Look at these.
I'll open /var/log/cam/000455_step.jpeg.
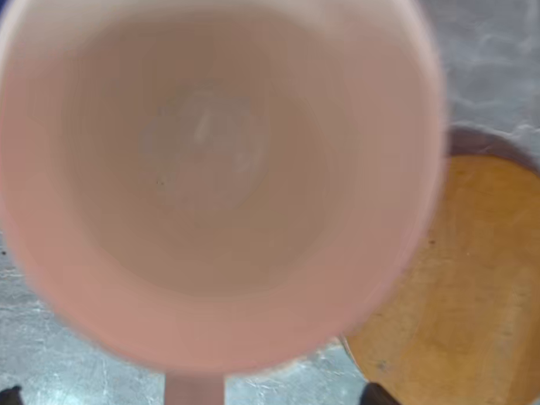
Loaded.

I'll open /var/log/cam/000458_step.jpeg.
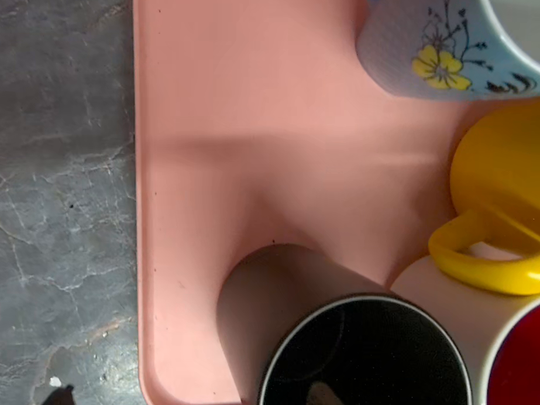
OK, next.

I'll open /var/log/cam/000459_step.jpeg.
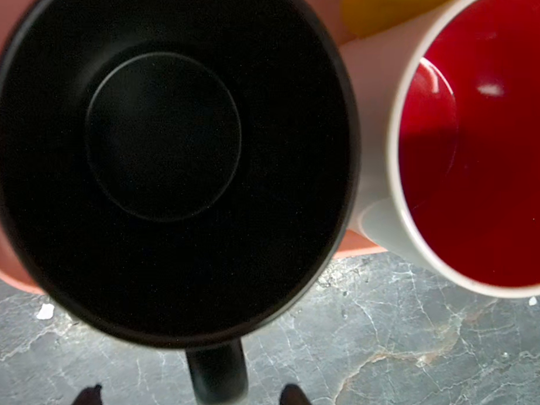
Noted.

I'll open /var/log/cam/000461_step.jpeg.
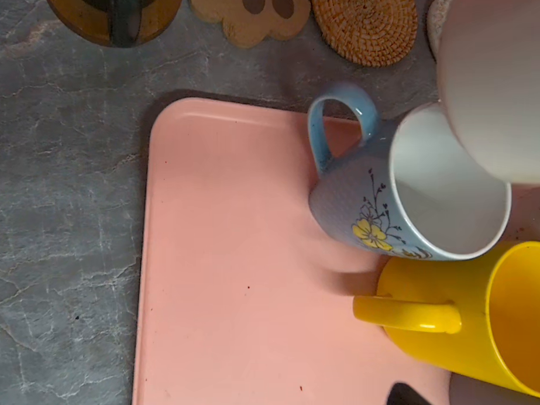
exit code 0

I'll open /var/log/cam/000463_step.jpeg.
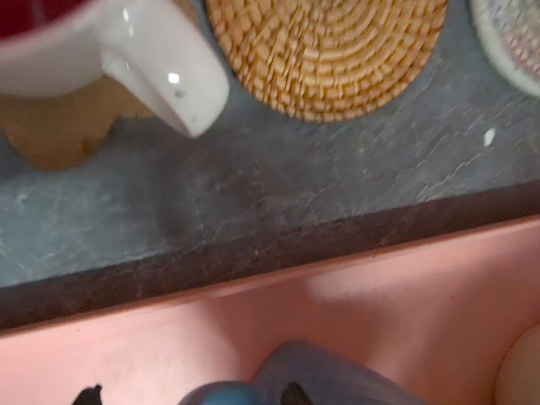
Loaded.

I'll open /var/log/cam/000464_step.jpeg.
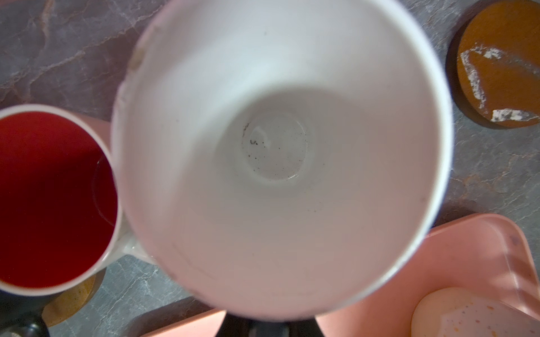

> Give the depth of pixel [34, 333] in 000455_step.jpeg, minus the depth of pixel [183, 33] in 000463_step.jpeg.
8.7cm.
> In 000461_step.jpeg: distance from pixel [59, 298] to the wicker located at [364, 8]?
Around 33.9cm.
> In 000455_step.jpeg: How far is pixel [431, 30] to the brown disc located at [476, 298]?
Around 11.0cm.
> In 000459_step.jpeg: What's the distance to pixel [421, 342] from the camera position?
Around 23.4cm.
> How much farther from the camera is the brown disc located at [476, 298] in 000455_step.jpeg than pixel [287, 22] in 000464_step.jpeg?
14.6cm.
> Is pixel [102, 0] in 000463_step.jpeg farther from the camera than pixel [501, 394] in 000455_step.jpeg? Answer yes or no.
No.
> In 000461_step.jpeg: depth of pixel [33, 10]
Around 25.3cm.
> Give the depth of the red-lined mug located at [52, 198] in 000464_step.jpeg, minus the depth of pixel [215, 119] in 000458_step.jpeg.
-9.3cm.
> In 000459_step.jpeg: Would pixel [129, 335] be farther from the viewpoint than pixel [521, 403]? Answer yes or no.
No.
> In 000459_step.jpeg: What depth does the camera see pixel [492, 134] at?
Around 18.4cm.
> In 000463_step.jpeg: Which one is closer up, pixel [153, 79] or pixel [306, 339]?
Pixel [153, 79].
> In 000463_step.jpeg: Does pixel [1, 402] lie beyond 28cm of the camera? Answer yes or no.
No.
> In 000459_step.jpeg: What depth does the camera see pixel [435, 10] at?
Around 11.6cm.
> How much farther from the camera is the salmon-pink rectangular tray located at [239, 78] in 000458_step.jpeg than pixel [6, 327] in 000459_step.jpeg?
6.0cm.
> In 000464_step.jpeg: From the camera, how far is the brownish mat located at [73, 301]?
Around 16.7cm.
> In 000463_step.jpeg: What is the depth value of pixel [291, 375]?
Around 15.2cm.
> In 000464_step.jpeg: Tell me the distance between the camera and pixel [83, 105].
Around 17.8cm.
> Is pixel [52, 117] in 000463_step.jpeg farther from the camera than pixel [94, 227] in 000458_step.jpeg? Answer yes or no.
No.
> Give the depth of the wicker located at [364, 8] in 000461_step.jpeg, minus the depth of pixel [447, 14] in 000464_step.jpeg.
19.2cm.
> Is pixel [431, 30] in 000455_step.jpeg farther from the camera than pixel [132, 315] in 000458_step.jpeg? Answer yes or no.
No.
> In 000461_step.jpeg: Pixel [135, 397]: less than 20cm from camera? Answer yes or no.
No.
